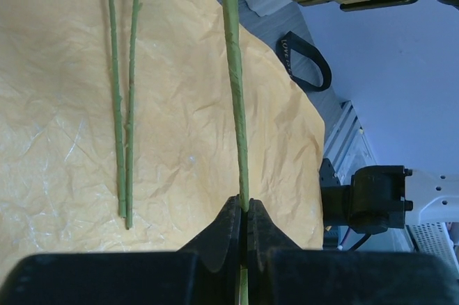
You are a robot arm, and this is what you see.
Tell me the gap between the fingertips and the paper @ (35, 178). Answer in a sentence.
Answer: The straight-line distance between the gripper tips and the paper is 16.8 centimetres.
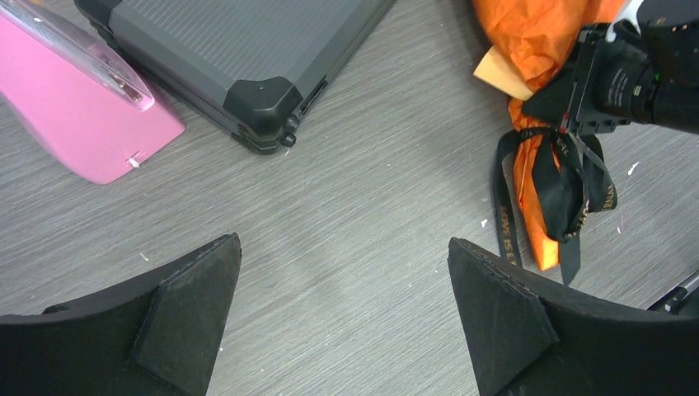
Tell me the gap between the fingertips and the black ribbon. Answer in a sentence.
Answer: The straight-line distance between the gripper tips and the black ribbon is 33.2 centimetres.
